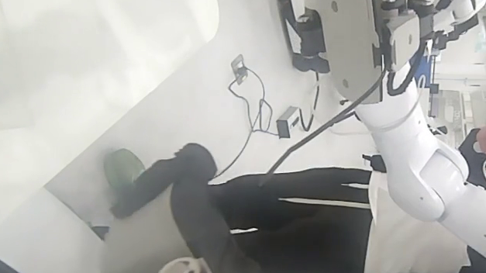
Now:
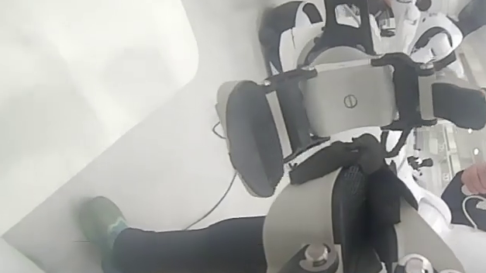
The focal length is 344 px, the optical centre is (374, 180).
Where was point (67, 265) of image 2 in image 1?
[96, 211]
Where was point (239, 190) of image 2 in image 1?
[255, 147]
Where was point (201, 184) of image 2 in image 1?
[219, 141]
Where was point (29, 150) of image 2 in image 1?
[68, 102]
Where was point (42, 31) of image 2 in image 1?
out of view
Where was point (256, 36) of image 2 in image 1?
out of view
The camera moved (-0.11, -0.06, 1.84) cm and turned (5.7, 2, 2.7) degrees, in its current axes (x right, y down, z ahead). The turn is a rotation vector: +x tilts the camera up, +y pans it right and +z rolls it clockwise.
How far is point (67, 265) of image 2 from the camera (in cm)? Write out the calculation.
In image 1: (96, 211)
Lens distortion: small
Corrected for the turn = (96, 211) rotated by (-5.7, -2, -2.7) degrees = (73, 261)
Disparity in x = 73 - 67 = 6 px, too small to triangulate
Depth: about 99.9 cm
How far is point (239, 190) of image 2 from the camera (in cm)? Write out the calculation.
In image 1: (255, 147)
Lens distortion: small
Corrected for the turn = (255, 147) rotated by (-5.7, -2, -2.7) degrees = (241, 187)
Disparity in y = 187 - 190 = -3 px, too small to triangulate
Depth: about 195.8 cm
